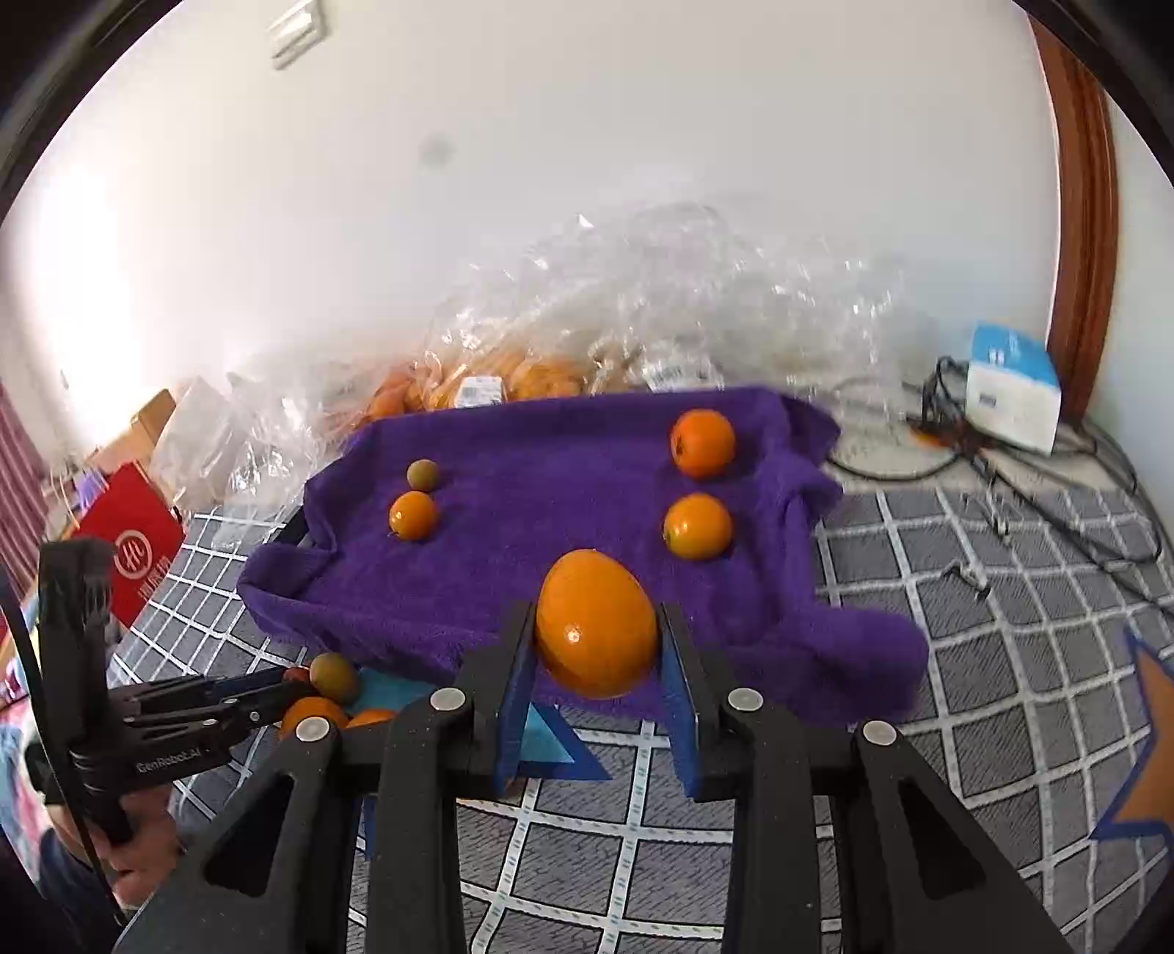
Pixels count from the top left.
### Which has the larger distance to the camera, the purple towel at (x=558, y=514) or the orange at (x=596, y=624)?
The purple towel

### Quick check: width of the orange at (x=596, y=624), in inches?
1 in

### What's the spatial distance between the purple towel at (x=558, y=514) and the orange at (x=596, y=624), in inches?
7 in

